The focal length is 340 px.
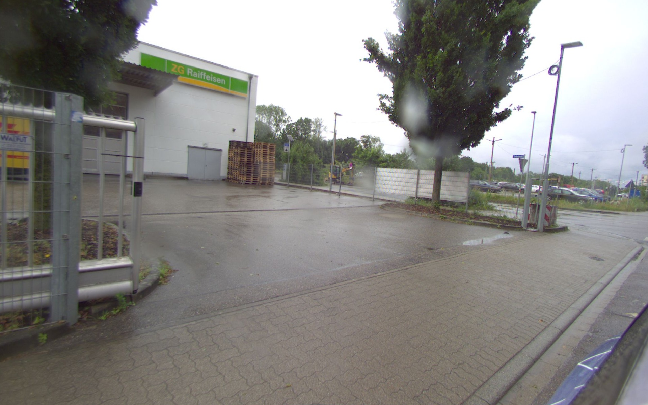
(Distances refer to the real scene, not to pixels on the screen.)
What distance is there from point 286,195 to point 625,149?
37.1 metres

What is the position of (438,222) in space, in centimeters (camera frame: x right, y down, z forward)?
(381, 75, 1076)

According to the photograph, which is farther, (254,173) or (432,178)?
(254,173)

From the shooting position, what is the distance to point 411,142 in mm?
14062

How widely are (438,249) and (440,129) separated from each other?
740cm

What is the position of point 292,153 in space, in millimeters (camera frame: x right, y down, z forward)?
(-2410, -3762, 29152)

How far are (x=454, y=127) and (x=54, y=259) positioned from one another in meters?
12.1

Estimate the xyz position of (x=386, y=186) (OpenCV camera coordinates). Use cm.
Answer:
(343, -61, 1702)

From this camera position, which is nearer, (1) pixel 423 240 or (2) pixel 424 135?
(1) pixel 423 240

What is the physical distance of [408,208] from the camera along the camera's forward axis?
44.6 feet

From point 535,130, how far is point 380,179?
2451 cm

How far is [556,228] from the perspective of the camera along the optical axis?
36.5ft

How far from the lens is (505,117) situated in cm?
1241

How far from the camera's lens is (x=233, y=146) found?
2378cm

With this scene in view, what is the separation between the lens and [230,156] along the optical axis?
24093 millimetres

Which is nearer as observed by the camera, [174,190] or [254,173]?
[174,190]

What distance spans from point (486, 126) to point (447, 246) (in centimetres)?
720

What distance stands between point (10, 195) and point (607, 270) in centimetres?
903

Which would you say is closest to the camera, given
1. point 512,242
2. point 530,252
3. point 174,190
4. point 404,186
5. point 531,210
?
point 530,252

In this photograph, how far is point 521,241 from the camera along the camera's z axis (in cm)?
825

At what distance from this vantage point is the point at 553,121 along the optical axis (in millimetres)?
12233

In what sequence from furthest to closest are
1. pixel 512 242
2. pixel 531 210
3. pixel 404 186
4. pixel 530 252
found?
pixel 404 186 > pixel 531 210 > pixel 512 242 > pixel 530 252

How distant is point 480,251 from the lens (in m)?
6.71
